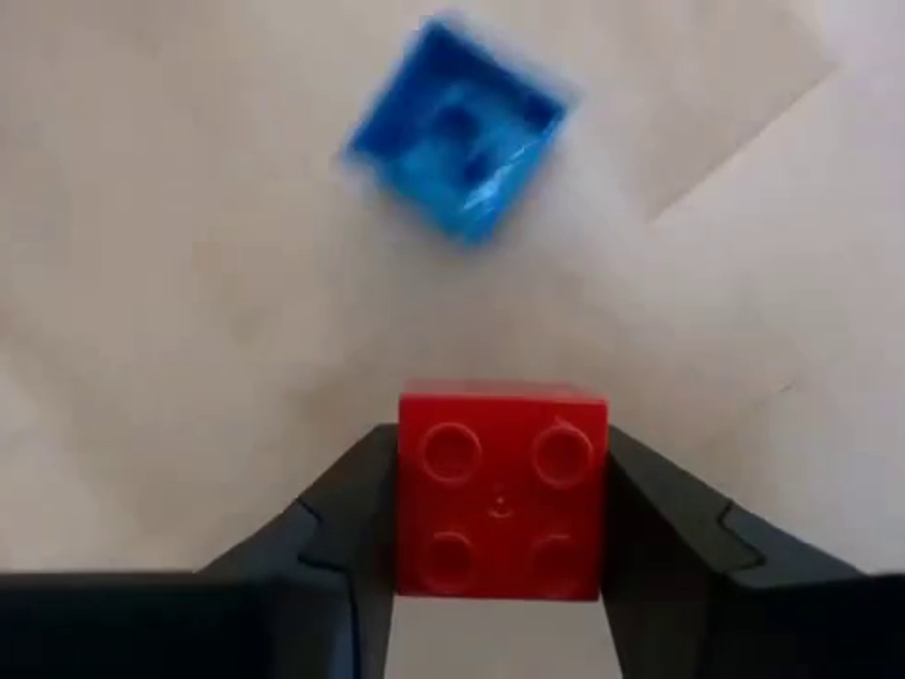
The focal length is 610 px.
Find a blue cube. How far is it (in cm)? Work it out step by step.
Location: (457, 129)
Edge pixels: (410, 206), (504, 62)
Size in the image = √((504 - 410)² + (206 - 62)²) = 172 px
Real size ≈ 3.2 cm
Depth = focal length · real size / size in the image = 610 · 3.2 / 172 = 11.3 cm
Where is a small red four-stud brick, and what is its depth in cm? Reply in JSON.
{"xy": [504, 489], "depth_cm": 8.7}
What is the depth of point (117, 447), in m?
0.154
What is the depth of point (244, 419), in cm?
14.8
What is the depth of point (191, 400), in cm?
15.0
